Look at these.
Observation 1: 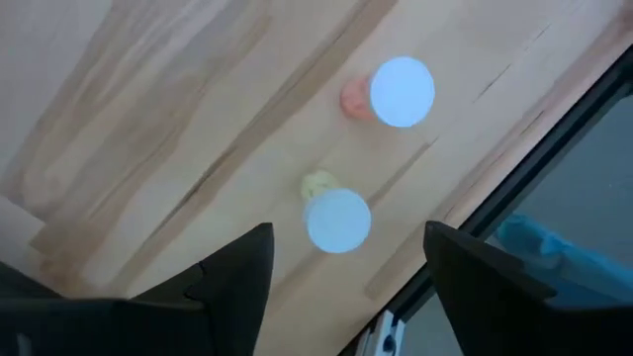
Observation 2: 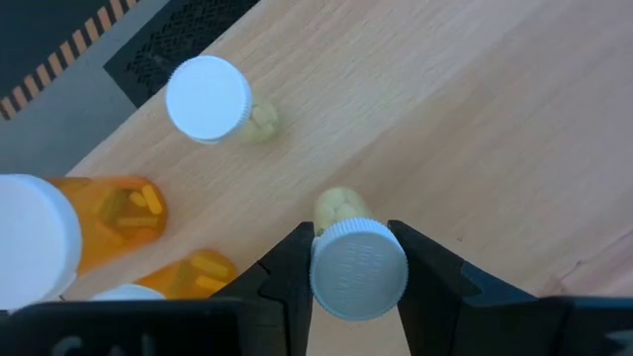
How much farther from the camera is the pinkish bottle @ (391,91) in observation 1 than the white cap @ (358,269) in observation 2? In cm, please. 4.5 cm
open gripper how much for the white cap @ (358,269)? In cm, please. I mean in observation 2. roughly 2.5 cm
